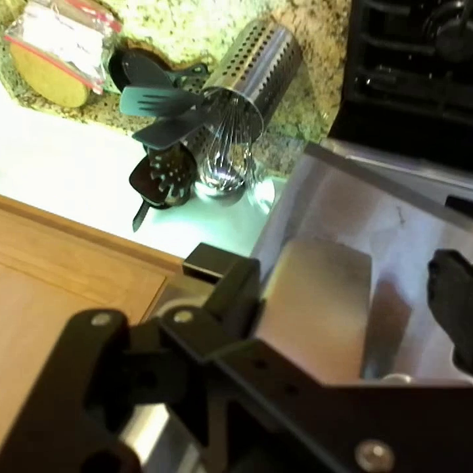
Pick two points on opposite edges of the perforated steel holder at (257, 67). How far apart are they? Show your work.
Real size ≈ 11.3 cm
Opposite edges: (226, 54), (283, 94)
Size in the image = √((283 − 226)² + (94 − 54)²) = 70 px
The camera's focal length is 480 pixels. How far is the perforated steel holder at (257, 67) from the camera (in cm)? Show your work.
Depth = focal length × real size ÷ size in the image = 480 × 11.3 ÷ 70 = 77.5 cm
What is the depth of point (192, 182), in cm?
87.6
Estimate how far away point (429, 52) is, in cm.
74.7
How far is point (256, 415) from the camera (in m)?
0.085
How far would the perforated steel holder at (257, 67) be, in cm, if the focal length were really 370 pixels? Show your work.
Depth = focal length × real size ÷ size in the image = 370 × 11.3 ÷ 70 = 59.7 cm
